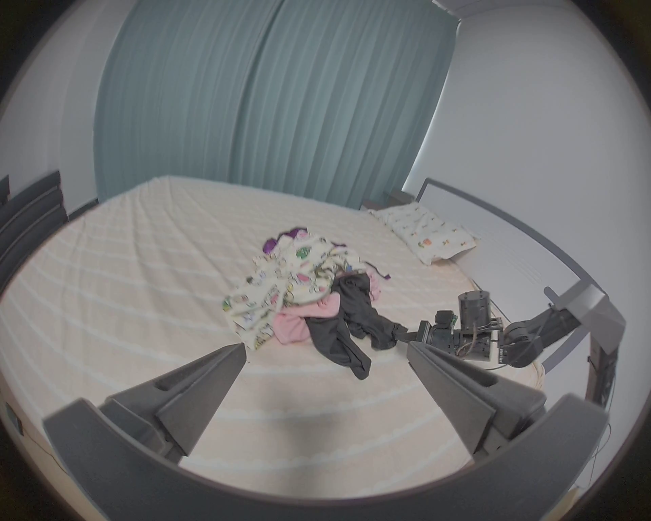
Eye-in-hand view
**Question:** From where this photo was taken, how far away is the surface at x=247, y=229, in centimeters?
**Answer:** approx. 62.5 cm

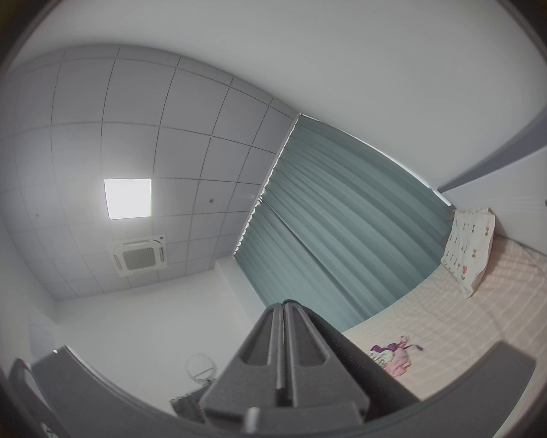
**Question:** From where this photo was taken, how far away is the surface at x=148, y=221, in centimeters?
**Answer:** approx. 186.0 cm

